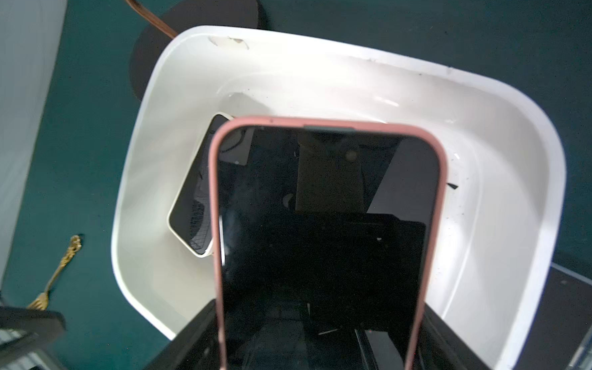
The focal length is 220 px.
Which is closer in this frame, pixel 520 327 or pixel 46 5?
pixel 520 327

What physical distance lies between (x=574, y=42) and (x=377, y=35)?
168mm

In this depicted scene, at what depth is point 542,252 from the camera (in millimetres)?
131

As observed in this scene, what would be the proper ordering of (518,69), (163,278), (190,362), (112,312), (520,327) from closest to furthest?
(190,362) → (520,327) → (518,69) → (163,278) → (112,312)

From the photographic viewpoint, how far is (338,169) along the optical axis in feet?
0.23

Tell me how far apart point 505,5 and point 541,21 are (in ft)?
0.11

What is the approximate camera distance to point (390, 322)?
3.09 inches

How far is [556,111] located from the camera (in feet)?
0.59

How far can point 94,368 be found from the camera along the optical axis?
15.16 inches

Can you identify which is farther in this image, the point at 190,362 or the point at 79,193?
the point at 79,193

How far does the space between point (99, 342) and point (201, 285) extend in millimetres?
271

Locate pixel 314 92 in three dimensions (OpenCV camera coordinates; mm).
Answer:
(22, -99, 257)

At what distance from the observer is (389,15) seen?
236 millimetres

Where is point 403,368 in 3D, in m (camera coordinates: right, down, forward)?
(0.040, 0.063, 0.081)

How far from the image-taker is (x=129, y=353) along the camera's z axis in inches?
14.09

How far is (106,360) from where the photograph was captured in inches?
14.77

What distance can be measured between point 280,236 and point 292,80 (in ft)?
0.76

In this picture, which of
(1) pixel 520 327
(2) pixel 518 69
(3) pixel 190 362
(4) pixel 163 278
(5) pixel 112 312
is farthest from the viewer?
(5) pixel 112 312

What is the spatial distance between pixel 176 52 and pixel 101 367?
1.516 feet

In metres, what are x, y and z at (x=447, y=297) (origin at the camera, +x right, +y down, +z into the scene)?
(0.142, 0.098, 0.202)

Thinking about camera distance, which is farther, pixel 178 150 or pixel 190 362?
pixel 178 150

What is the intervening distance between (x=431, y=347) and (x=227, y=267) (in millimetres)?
73

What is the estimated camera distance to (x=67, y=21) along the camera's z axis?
447mm
